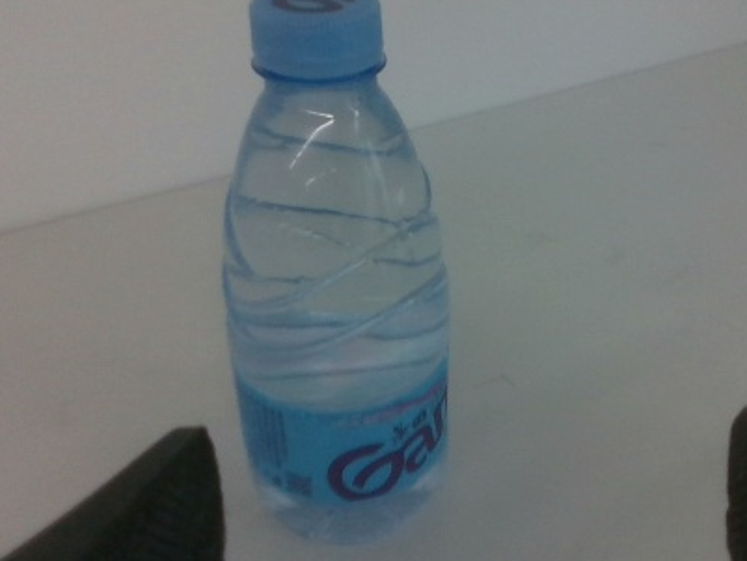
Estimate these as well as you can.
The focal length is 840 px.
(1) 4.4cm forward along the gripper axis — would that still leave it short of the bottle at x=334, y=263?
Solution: Yep
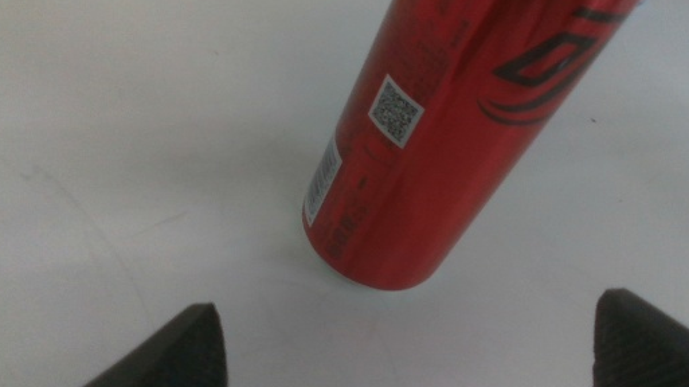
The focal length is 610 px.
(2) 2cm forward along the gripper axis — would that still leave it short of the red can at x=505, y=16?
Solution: Yep
